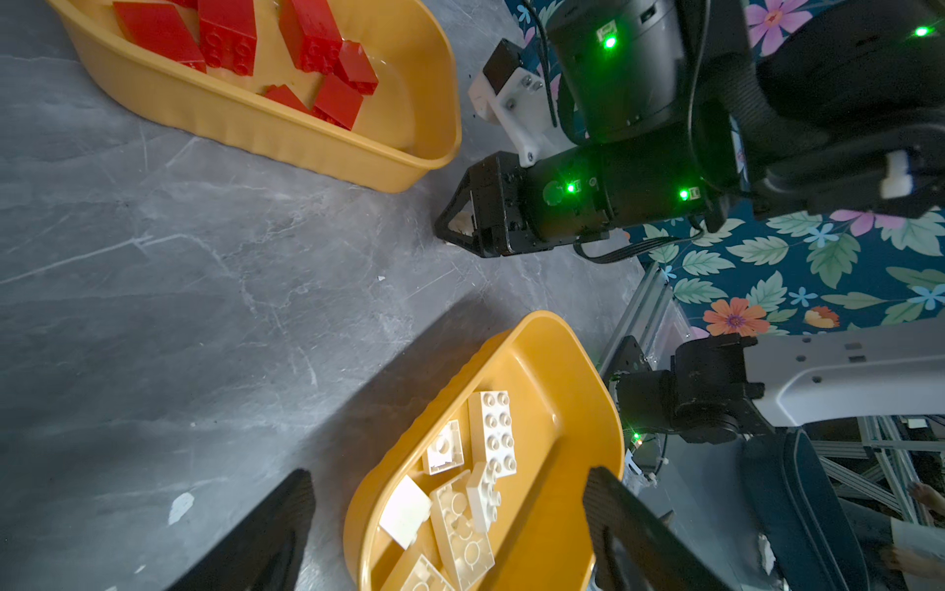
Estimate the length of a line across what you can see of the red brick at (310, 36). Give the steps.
Actual size ~ 4.8 cm
Edges: (283, 36), (340, 36)
Apparent size = 340 - 283 = 57 px
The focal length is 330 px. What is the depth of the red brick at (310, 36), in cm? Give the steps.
Depth = focal length * actual size / apparent size = 330 * 4.8 / 57 = 27.8 cm
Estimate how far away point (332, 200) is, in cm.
26.5
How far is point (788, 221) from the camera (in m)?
0.48
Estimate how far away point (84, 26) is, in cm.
14.7
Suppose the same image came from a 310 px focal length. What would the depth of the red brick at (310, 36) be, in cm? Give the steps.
Depth = focal length * actual size / apparent size = 310 * 4.8 / 57 = 26.1 cm
